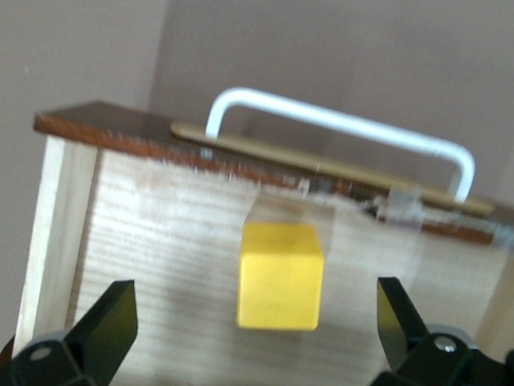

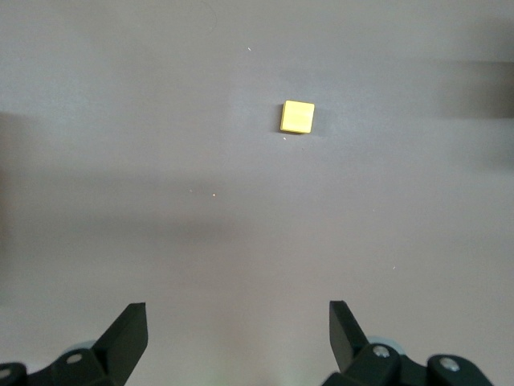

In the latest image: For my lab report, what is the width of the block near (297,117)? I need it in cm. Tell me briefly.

Approximately 5.7 centimeters.

